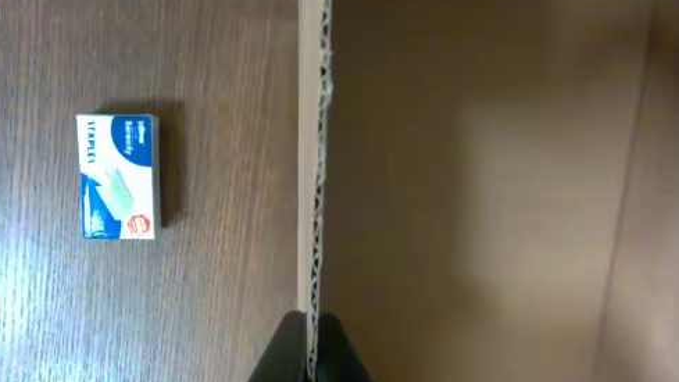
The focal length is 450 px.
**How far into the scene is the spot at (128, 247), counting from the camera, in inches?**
From the lens, the spot at (128, 247) is about 7.8 in away.

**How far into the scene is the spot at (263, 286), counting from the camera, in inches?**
From the lens, the spot at (263, 286) is about 8.3 in away.

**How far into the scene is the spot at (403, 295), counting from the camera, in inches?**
From the lens, the spot at (403, 295) is about 8.7 in away.

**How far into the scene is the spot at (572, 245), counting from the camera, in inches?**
From the lens, the spot at (572, 245) is about 9.0 in away.

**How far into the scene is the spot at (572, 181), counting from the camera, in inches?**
From the lens, the spot at (572, 181) is about 8.8 in away.

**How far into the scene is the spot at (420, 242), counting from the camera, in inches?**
From the lens, the spot at (420, 242) is about 8.6 in away.

